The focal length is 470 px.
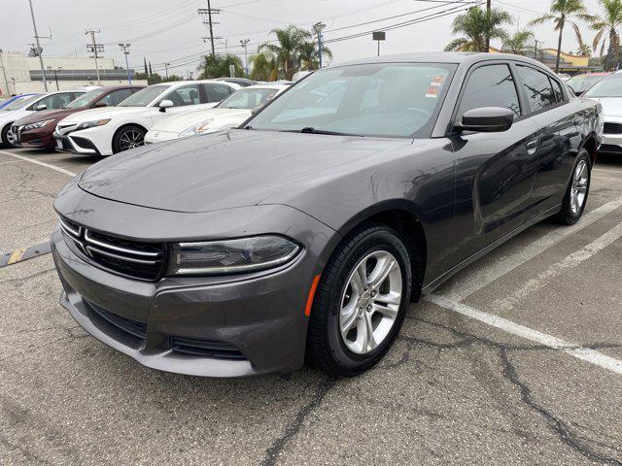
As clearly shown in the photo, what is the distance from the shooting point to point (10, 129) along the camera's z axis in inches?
500

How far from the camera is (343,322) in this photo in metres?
2.14

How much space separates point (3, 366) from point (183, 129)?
16.7ft

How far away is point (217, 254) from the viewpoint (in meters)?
1.78

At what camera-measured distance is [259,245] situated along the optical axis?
177 cm

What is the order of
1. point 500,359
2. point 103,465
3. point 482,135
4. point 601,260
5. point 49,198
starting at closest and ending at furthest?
point 103,465
point 500,359
point 482,135
point 601,260
point 49,198

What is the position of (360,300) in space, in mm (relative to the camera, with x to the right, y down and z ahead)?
(229, 315, 2211)

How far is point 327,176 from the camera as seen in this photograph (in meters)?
2.07

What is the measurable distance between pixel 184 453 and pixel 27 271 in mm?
2670

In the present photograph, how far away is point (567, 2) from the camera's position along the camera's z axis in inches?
1270

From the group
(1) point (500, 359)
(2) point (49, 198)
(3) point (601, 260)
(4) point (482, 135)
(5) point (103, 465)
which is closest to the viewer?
(5) point (103, 465)

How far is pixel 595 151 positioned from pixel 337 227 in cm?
401

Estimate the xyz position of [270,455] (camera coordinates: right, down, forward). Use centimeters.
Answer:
(-16, 87, 185)

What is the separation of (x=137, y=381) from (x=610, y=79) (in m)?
9.96

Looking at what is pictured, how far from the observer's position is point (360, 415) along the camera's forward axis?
2.05 m

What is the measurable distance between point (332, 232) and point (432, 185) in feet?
2.59

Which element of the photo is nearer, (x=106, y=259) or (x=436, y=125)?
(x=106, y=259)

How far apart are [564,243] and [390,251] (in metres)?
2.59

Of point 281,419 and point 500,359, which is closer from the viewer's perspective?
point 281,419

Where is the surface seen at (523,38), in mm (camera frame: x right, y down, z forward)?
(16122, -14794, 36000)

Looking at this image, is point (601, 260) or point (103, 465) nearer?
point (103, 465)

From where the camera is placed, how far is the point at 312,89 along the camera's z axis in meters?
3.54

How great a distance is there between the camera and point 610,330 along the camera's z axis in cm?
270
